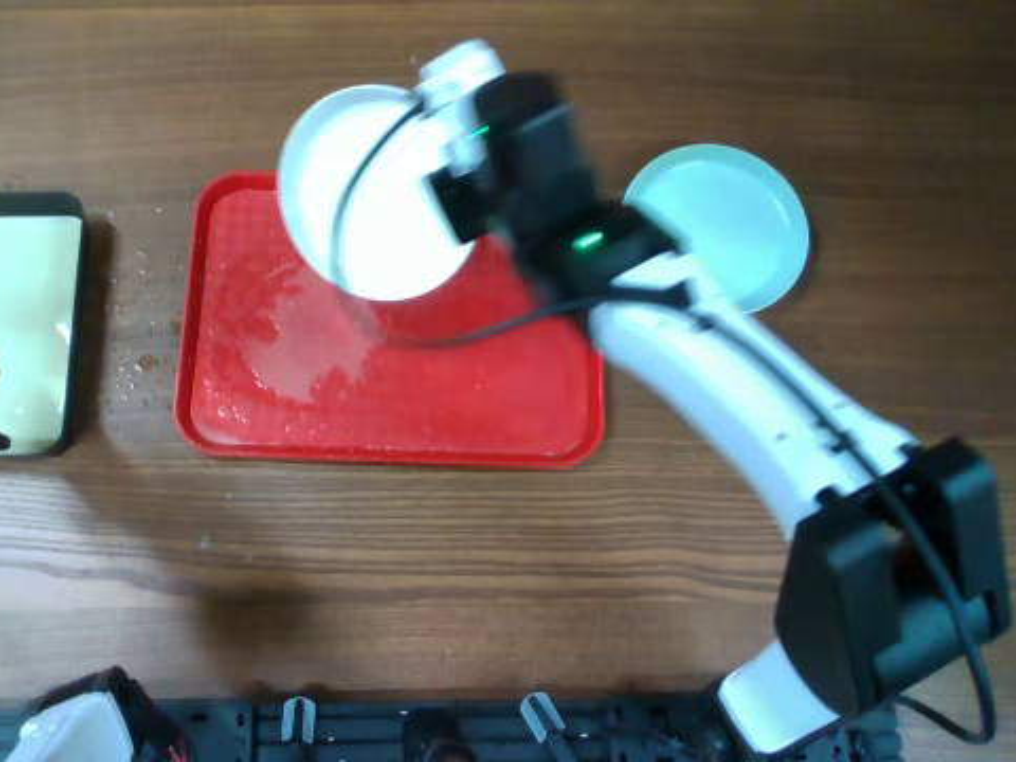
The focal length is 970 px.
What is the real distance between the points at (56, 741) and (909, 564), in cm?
49.1
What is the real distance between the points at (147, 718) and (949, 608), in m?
0.527
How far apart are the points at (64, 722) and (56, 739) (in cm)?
3.5
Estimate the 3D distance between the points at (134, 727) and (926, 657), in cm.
51.3
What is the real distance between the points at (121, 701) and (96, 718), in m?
0.046
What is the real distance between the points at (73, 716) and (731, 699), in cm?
44.6
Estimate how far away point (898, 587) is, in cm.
46.5
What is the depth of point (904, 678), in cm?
45.5
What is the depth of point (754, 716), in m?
0.644
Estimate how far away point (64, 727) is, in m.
0.619
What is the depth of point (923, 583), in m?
0.464
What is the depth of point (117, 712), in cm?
67.9
